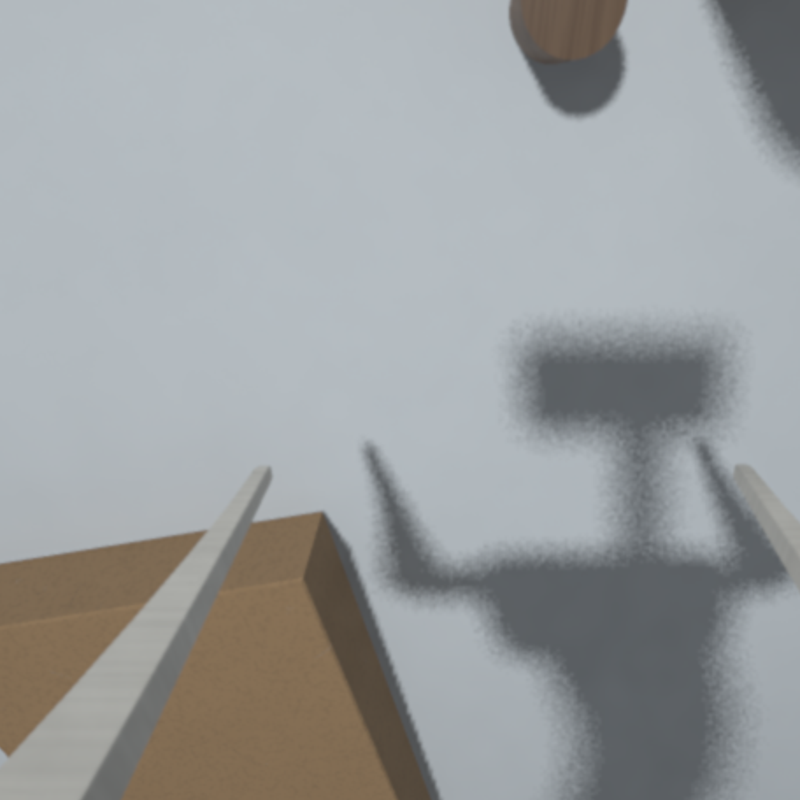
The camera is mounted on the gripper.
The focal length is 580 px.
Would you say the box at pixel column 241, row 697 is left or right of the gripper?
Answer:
left
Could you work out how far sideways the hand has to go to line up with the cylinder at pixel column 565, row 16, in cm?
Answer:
right by 1.3 cm
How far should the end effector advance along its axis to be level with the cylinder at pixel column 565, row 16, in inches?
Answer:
1.5 in
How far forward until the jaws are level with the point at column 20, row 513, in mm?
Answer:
50 mm
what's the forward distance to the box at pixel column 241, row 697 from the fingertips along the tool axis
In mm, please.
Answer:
17 mm
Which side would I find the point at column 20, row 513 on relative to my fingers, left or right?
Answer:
left
